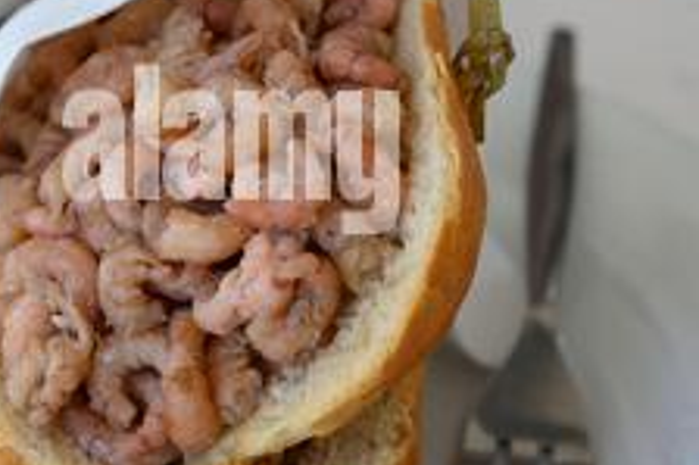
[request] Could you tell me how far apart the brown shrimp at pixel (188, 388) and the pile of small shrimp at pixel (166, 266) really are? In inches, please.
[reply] about 0.8 in
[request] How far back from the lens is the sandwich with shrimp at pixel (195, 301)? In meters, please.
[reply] about 0.501 m
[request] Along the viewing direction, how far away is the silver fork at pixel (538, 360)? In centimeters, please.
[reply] about 57.2 cm
